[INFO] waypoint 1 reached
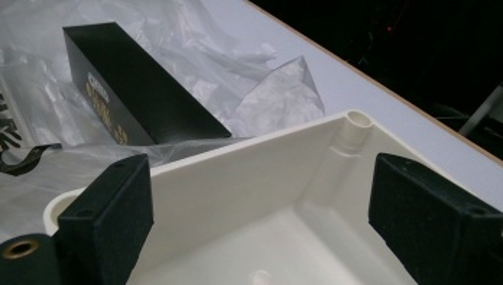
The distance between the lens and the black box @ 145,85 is 22.3 centimeters.
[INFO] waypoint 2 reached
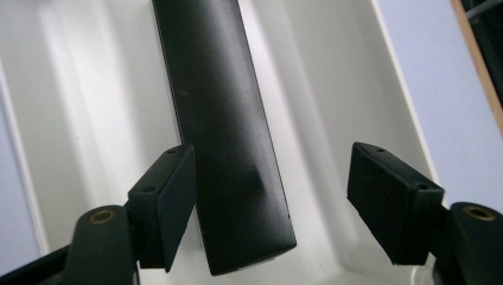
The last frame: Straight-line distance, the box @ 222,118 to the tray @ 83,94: 10.1 centimeters.
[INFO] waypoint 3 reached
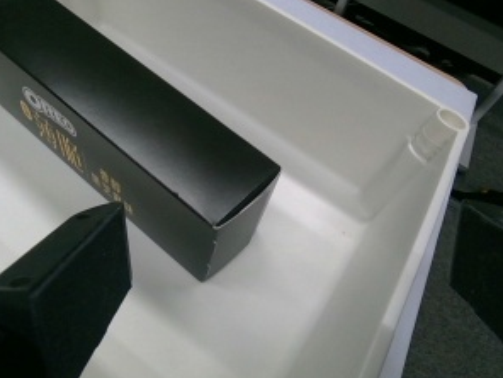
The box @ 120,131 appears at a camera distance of 16.3 centimeters.
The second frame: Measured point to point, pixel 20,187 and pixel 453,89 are 40.1 centimeters apart.
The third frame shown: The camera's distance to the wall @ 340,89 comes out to 22.4 centimeters.
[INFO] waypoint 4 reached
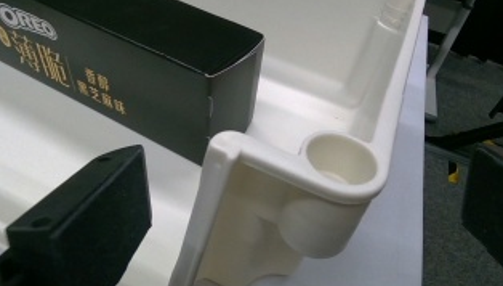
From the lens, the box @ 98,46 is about 15.9 centimeters away.
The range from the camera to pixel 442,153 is 125.7 centimeters.
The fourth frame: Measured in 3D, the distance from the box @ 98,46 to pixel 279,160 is 12.5 centimeters.
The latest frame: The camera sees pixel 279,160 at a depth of 7.0 centimeters.
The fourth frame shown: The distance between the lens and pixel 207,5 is 26.3 centimeters.
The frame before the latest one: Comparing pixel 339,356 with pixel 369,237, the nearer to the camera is pixel 339,356.
